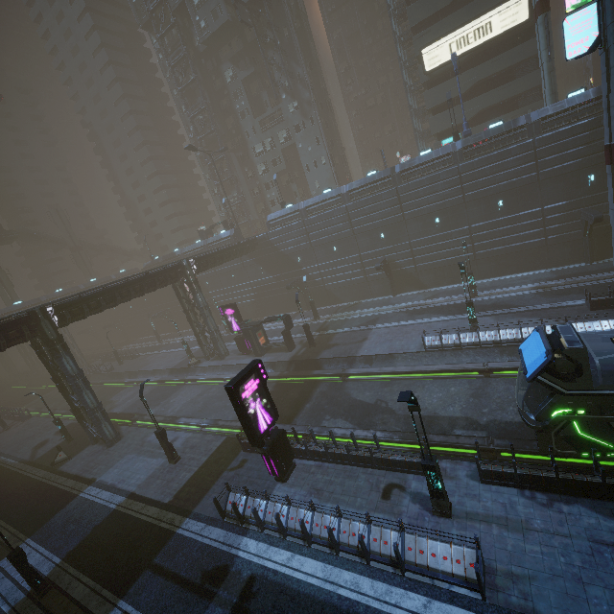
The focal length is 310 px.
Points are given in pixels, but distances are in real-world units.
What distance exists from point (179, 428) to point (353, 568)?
1948 centimetres

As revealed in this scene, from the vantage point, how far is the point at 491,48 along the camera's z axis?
34.9 meters

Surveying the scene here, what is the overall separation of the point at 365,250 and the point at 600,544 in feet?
103

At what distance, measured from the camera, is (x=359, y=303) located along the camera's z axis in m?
38.8

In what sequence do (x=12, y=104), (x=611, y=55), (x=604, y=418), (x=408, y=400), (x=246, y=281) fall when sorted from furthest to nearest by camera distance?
(x=12, y=104) > (x=246, y=281) > (x=611, y=55) > (x=604, y=418) > (x=408, y=400)

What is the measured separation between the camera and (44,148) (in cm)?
7519

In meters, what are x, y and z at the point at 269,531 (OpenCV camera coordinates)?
(-1.61, 9.56, 13.04)

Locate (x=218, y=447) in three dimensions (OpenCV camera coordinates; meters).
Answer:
(-5.75, 9.11, 19.91)

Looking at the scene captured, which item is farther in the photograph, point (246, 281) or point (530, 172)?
point (246, 281)

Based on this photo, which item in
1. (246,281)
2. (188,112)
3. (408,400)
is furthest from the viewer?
(188,112)

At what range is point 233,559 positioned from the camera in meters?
12.4

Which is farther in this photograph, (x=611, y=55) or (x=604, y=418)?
(x=611, y=55)

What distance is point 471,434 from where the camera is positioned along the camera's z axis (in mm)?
15789

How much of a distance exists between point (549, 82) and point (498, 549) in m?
35.5

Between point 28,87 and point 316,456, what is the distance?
10808 cm

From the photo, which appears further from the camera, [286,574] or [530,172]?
[530,172]

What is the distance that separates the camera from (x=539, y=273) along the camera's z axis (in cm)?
2928

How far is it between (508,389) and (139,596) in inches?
806

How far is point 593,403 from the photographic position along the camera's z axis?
10.5 m

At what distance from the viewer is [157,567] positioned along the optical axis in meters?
13.2

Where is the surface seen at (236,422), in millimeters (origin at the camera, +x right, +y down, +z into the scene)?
(-5215, 8549, 22703)

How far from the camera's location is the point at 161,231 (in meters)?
71.7

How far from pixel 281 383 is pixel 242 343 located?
8.50 meters
